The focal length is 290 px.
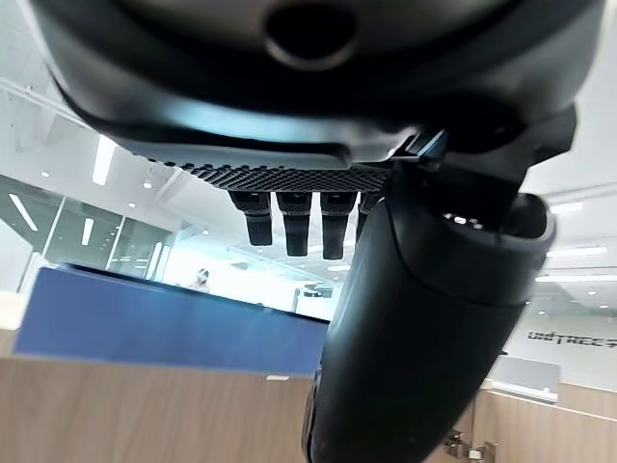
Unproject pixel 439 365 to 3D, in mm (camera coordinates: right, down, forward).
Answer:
(24, 25, 61)

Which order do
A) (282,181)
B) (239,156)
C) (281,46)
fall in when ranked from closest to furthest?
(281,46) < (239,156) < (282,181)

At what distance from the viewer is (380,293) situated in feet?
0.197

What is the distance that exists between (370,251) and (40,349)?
0.491 ft

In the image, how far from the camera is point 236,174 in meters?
0.084

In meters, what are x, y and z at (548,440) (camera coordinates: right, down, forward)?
(0.411, 0.361, 0.533)

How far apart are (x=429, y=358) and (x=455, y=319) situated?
11 millimetres

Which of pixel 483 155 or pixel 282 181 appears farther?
pixel 282 181

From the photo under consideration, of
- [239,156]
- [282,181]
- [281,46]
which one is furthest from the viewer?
[282,181]

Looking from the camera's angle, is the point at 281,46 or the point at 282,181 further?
the point at 282,181

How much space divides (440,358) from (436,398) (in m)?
0.012

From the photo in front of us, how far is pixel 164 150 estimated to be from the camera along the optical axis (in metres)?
0.060

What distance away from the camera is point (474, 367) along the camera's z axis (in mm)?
61

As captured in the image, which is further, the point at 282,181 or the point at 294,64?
the point at 282,181

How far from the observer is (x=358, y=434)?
76 mm

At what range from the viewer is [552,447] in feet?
1.716

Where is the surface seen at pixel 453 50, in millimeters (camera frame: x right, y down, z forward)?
(18, -27, 41)

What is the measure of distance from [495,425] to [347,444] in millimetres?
702

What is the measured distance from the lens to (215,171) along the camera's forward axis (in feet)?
0.258

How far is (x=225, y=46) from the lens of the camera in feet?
0.136

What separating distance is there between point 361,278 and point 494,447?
72.7cm

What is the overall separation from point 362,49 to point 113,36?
3.4cm

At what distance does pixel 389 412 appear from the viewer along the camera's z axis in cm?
6.9
